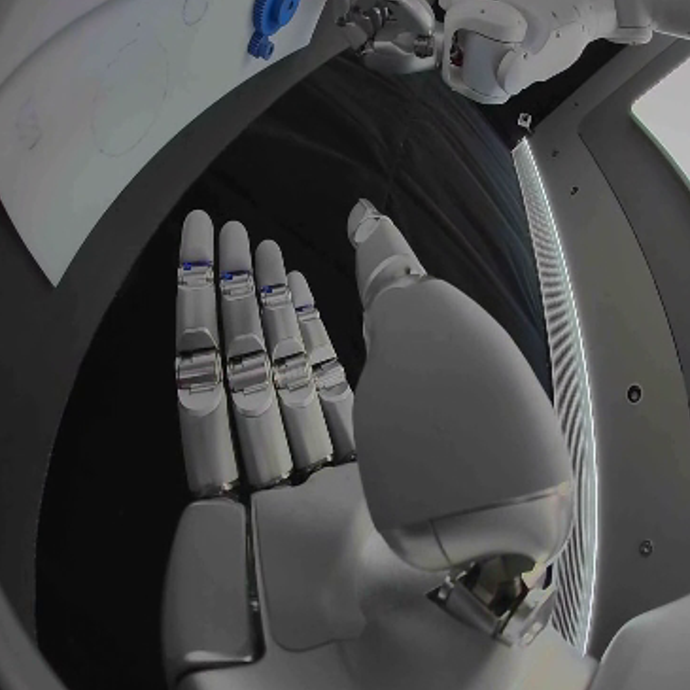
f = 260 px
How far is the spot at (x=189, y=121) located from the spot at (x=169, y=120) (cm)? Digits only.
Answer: 2.8
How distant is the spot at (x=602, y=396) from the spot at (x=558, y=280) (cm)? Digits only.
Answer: 72.0
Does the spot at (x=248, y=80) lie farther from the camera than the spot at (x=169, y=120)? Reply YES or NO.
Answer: YES.
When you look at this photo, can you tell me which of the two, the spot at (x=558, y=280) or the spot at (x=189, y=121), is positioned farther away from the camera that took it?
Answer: spot at (x=558, y=280)
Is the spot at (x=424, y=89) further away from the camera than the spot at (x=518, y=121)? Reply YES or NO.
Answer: NO.
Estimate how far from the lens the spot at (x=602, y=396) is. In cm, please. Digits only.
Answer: 88.6
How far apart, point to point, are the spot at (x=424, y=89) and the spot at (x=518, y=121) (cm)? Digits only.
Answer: 181.5
